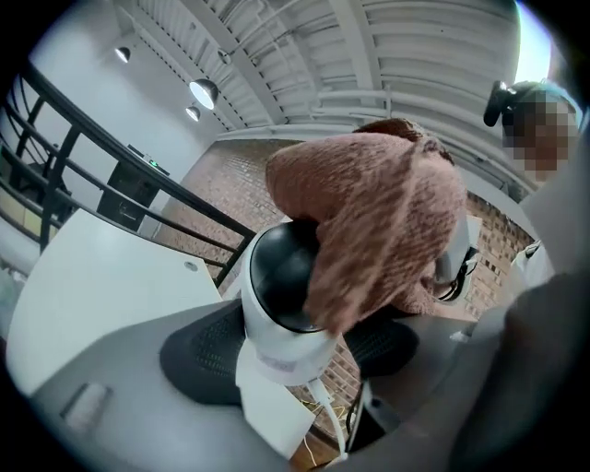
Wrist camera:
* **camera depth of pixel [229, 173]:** 2.41 m
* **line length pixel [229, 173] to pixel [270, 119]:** 1.30 m
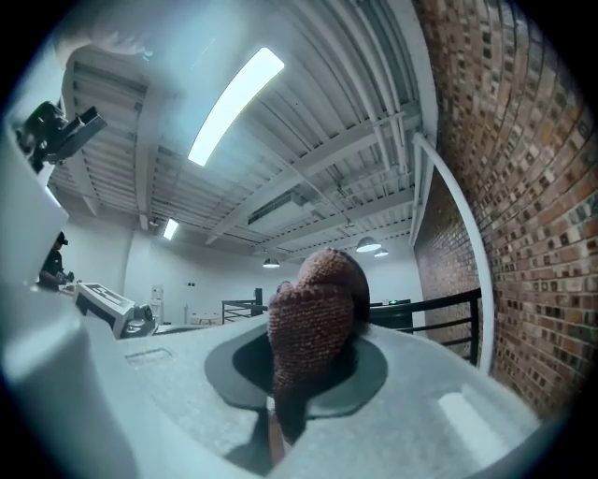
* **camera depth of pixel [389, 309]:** 1.10 m
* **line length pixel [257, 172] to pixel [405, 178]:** 2.73 m
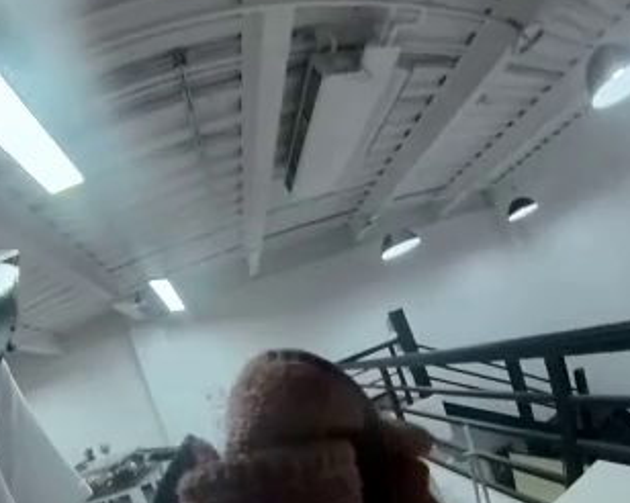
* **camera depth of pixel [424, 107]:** 3.20 m
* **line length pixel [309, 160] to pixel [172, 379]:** 3.57 m
